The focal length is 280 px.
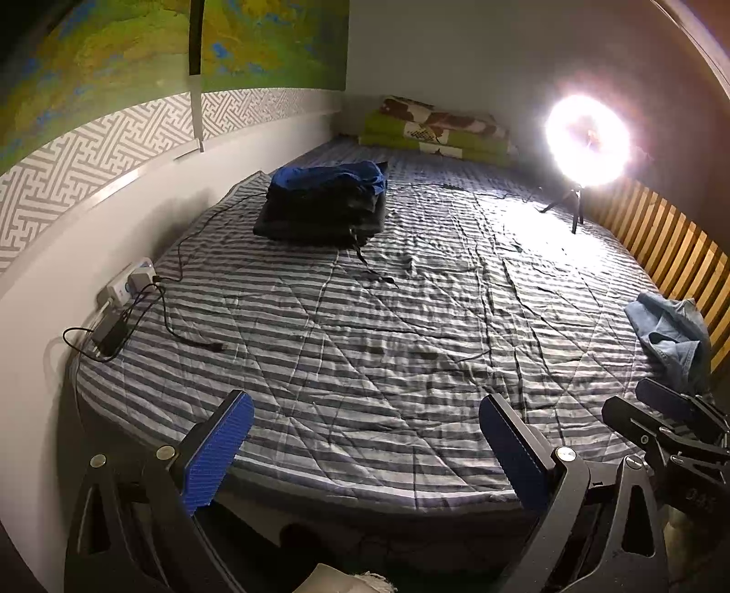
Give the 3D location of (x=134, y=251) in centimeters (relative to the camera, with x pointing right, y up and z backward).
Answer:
(-50.9, 13.1, -45.1)

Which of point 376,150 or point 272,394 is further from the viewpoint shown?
point 376,150

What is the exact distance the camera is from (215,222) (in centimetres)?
63.3

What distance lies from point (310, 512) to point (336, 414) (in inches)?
4.48

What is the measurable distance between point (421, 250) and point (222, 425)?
513 mm

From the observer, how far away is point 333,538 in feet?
0.660

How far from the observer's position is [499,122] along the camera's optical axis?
4.629 ft

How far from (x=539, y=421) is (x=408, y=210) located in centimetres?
58.3

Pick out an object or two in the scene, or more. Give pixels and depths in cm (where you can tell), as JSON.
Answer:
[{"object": "crumpled denim garment", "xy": [671, 333]}, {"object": "lit ring lamp", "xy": [589, 142]}, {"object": "bed", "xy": [365, 347], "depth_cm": 36.6}]

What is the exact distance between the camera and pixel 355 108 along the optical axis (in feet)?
5.090

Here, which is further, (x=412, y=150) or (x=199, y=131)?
(x=412, y=150)

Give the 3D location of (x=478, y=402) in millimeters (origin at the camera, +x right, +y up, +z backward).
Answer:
(134, -110, -305)

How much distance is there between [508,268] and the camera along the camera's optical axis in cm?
50.9

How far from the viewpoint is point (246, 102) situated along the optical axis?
2.004 feet

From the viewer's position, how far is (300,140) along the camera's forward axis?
115.9cm

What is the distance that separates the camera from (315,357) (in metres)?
0.351

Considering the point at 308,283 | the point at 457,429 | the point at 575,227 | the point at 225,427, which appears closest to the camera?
the point at 225,427

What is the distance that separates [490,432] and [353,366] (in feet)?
0.841
